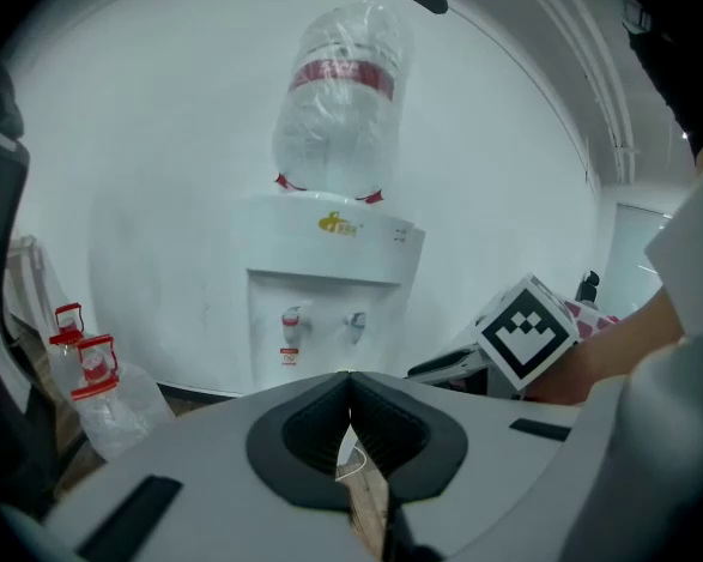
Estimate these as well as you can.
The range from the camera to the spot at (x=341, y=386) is 9.2 cm.
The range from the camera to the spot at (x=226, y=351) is 52.2 cm.
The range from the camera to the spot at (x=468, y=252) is 66.2 cm.
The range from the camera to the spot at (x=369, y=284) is 28.5 cm.
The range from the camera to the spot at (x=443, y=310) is 72.1 cm.
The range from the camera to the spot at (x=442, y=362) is 23.0 cm.
